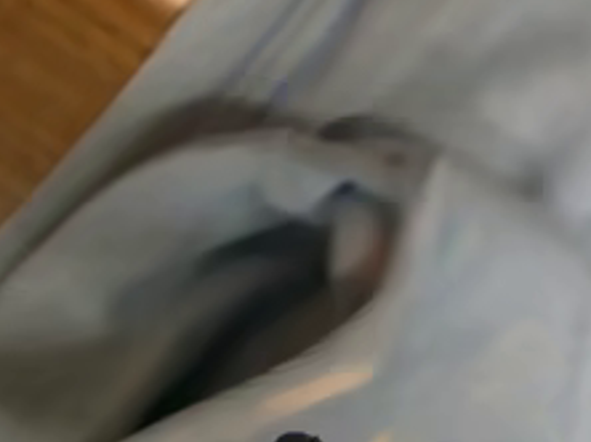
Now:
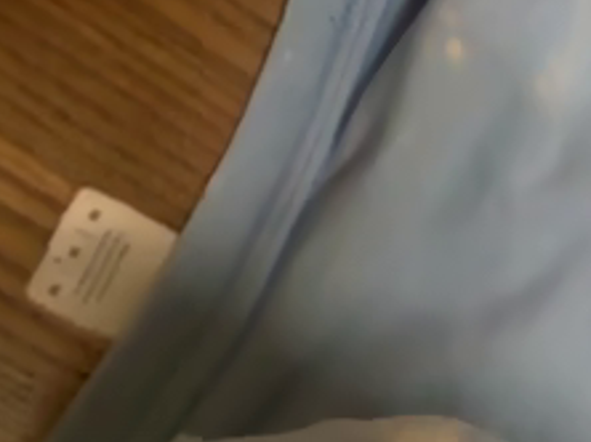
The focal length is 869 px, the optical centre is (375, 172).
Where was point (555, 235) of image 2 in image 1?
out of view
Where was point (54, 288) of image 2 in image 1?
out of view
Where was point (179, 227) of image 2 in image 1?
out of view
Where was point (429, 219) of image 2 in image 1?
out of view
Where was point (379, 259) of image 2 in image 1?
out of view
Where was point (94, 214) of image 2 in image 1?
out of view
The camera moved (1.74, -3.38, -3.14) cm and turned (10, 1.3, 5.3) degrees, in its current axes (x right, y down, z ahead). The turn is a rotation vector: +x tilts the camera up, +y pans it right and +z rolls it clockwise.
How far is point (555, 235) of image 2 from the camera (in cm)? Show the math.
Match in image 1: out of view, so can't triangulate
Depth: about 19.6 cm
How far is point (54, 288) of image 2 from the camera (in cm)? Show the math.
Match in image 1: out of view, so can't triangulate
Depth: about 18.0 cm
